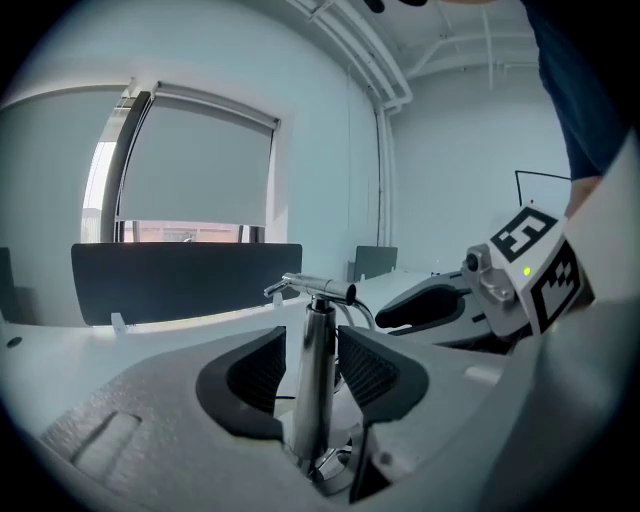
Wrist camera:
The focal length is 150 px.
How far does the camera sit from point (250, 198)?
It's 28.6 inches away.
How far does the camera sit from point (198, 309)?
It's 15.3 inches away.
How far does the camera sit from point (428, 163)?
It's 51.0 inches away.
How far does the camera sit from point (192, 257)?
It's 14.7 inches away.
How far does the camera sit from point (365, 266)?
It's 40.8 inches away.
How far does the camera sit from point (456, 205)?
It's 46.4 inches away.
